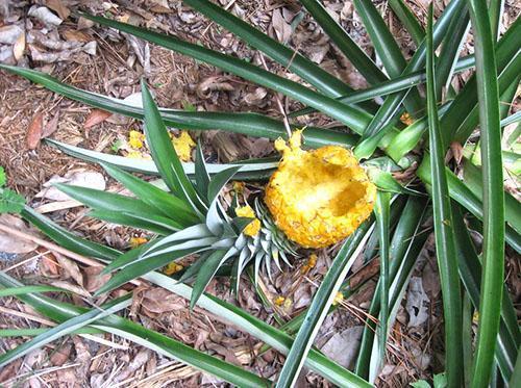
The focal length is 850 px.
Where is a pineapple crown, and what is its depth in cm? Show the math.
Pixel: (181, 217)
Opposite edges: (58, 184), (279, 267)
Apparent size = √((279 - 58)² + (267 - 184)²) = 236 px
True size ≈ 23.2 cm
Distance from the camera = focal length · true size / apparent size = 850 · 23.2 / 236 = 83.6 cm
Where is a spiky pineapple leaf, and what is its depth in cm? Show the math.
Pixel: (167, 154)
Opposite edges: (141, 82), (199, 214)
Apparent size = √((199 - 141)² + (214 - 82)²) = 144 px
True size ≈ 14.2 cm
Distance from the camera = focal length · true size / apparent size = 850 · 14.2 / 144 = 83.8 cm
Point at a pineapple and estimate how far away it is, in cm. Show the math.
Pixel: (318, 194)
Opposite edges: (275, 147), (357, 227)
Apparent size = √((357 - 275)² + (227 - 147)²) = 115 px
True size ≈ 11.3 cm
Distance from the camera = focal length · true size / apparent size = 850 · 11.3 / 115 = 83.5 cm
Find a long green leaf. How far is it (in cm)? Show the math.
Pixel: (445, 235)
Opposite edges: (429, 7), (457, 385)
Apparent size = √((457 - 429)² + (385 - 7)²) = 379 px
True size ≈ 36.2 cm
Distance from the camera = focal length · true size / apparent size = 850 · 36.2 / 379 = 81.2 cm
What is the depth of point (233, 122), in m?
0.90
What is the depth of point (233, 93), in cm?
100.2
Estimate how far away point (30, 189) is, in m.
0.98
